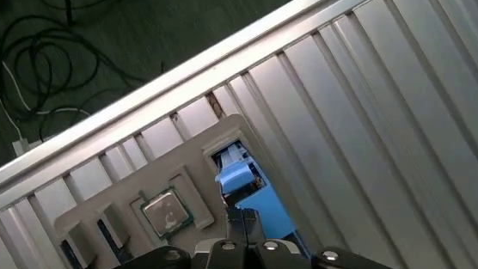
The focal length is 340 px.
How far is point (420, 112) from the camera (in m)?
0.332
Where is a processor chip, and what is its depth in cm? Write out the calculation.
Location: (164, 210)
Endpoints: (156, 197), (177, 230)
Size in the image = sqrt((177 - 156)**2 + (230 - 197)**2) = 39 px
True size ~ 3.5 cm
Depth = focal length * true size / size in the image = 340 * 3.5 / 39 = 30.5 cm
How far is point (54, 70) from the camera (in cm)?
117.7
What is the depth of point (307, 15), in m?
0.339
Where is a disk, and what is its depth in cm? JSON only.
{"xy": [248, 194], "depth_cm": 17.2}
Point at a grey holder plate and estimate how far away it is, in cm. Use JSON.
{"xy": [195, 164], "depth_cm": 32.2}
